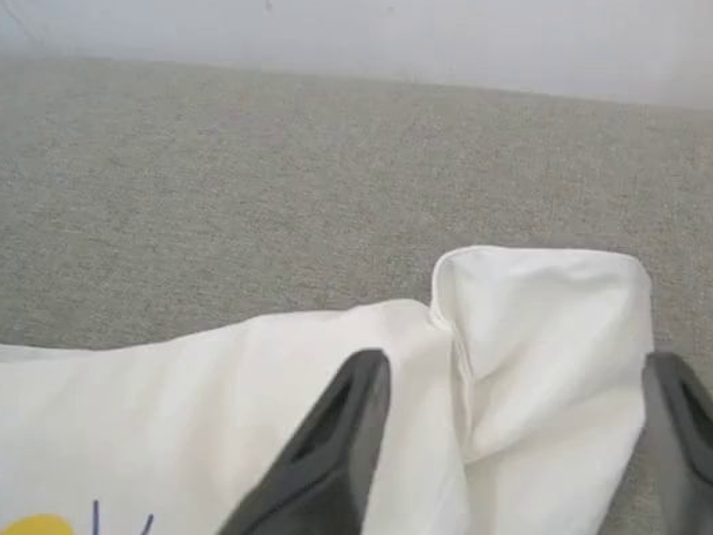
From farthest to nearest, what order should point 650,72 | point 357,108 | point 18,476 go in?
point 650,72, point 357,108, point 18,476

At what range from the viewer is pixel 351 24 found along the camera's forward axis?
58.3 cm

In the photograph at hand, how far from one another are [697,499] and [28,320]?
307 millimetres

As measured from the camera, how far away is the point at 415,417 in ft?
0.754

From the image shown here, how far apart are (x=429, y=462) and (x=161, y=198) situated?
22.3 cm

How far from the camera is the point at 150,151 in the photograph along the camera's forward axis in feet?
1.358

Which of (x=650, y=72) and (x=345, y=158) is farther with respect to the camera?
(x=650, y=72)

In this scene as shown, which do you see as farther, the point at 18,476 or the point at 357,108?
the point at 357,108

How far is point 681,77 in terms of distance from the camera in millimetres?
510

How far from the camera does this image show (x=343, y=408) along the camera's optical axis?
98mm

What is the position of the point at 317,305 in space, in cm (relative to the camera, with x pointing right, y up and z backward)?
(-1.6, -1.7, -30.8)

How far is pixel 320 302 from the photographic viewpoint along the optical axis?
30.9cm

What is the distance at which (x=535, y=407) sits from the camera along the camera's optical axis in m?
0.227

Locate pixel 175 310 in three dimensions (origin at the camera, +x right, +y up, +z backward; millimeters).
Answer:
(-77, -19, -317)

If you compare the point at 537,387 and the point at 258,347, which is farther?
the point at 258,347

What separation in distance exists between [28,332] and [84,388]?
0.072 m

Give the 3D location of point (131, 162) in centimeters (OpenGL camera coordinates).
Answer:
(-12.1, 5.8, -40.6)

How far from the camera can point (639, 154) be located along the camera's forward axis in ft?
1.229

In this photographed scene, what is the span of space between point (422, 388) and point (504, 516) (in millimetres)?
52

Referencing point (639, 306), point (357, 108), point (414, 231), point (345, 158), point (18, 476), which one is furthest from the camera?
point (357, 108)

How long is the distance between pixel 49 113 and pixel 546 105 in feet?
1.022

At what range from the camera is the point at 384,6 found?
56.0 centimetres

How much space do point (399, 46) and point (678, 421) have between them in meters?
0.540
